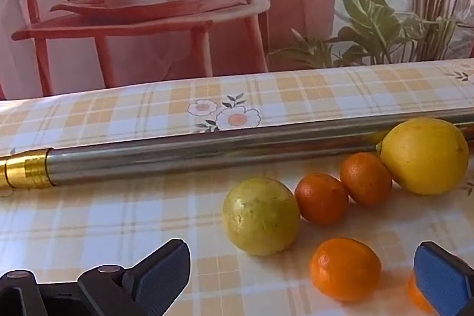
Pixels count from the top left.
In the depth comparison of the tangerine @ <346, 270> and the large lemon @ <424, 154>, the closer one is the tangerine.
A grasp on the large lemon @ <424, 154> requires a jaw opening of about 5.6 cm.
